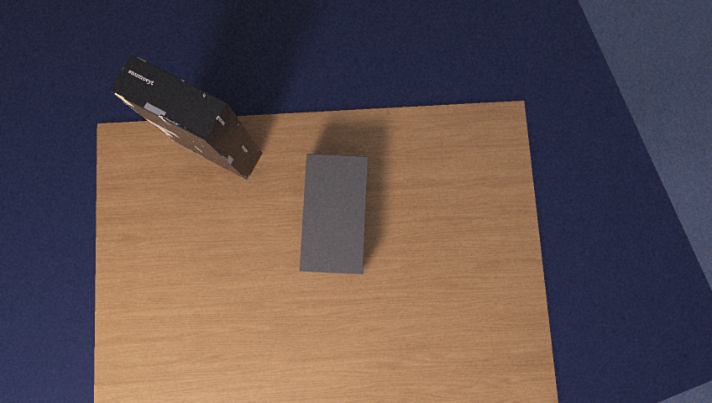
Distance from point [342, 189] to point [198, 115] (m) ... 0.22
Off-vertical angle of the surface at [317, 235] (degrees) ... 90
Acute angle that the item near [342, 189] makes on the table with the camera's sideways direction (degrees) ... 87
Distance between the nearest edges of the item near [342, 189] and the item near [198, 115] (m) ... 0.06
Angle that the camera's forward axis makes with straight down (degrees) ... 8
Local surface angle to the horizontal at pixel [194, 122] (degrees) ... 0
